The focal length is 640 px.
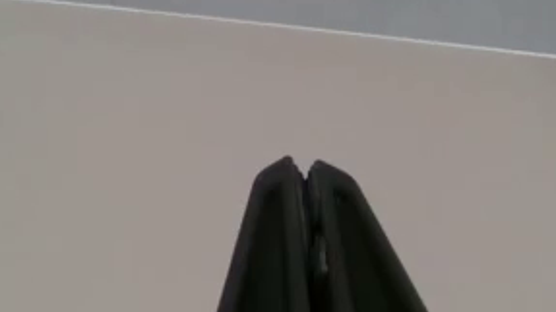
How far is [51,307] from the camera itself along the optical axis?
0.378 meters

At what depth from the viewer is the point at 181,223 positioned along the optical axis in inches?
17.77

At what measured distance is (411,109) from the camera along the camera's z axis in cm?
61.4

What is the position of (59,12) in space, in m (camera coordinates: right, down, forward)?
(-0.249, -0.161, 0.714)

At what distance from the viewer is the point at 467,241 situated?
0.469 m

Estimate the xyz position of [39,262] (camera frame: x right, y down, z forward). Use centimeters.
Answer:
(-15.8, 7.1, 40.6)

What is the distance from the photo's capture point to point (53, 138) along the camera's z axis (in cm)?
51.9

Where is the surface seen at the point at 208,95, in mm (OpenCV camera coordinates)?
(-66, -55, 596)

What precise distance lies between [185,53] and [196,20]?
8.1cm

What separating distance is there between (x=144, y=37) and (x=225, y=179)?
258 mm

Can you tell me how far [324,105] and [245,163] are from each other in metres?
0.125

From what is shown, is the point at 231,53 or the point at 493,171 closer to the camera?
the point at 493,171

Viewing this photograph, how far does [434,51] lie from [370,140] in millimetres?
216

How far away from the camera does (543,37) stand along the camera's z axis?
0.804 m

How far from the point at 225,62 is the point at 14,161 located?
24.5 centimetres

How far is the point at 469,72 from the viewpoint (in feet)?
2.266

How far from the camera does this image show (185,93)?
1.952ft

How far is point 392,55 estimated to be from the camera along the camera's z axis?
2.316ft

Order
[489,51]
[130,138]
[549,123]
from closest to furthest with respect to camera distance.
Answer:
[130,138] < [549,123] < [489,51]

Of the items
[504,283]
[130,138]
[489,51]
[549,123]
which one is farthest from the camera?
[489,51]

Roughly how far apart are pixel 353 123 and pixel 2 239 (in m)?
0.317

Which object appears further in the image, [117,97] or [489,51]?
[489,51]

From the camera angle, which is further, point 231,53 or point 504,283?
point 231,53
